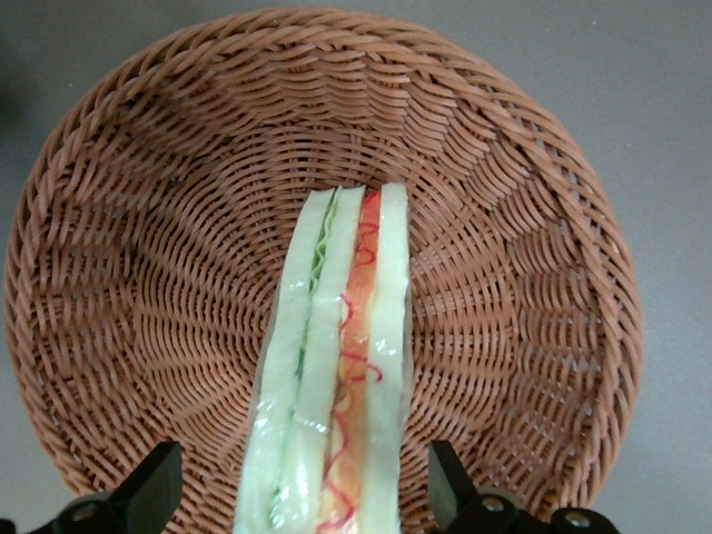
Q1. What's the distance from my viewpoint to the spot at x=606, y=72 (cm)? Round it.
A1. Roughly 21cm from the viewpoint.

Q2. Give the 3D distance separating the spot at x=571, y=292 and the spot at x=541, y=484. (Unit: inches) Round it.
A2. Estimated: 4in.

